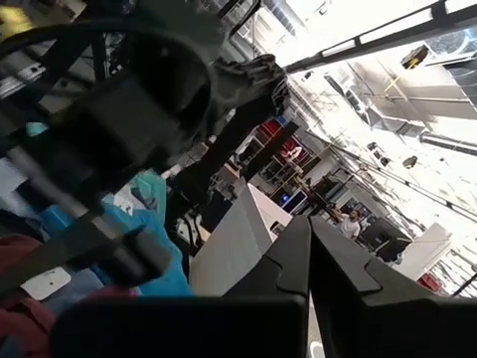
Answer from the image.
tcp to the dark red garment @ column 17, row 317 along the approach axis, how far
10.0cm.
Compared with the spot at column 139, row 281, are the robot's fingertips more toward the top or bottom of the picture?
Top.
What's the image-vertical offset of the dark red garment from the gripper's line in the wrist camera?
Down by 13.6cm.
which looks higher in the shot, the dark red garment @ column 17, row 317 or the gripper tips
The gripper tips.
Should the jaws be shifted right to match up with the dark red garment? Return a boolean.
False
